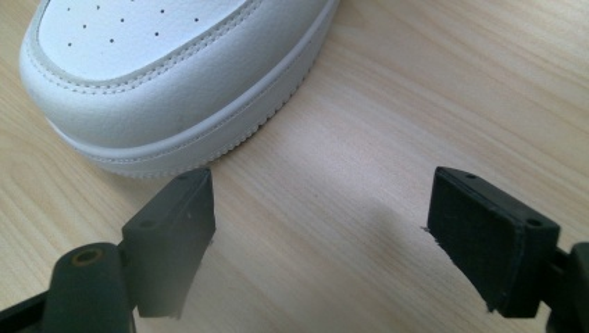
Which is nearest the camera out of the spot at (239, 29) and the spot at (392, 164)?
It's the spot at (239, 29).
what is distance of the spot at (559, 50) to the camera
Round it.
It's roughly 15 cm from the lens.
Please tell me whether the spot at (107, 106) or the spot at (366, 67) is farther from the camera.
The spot at (366, 67) is the more distant one.
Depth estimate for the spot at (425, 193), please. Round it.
Somewhere near 14 cm.
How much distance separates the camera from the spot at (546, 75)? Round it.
Somewhere near 14 cm.
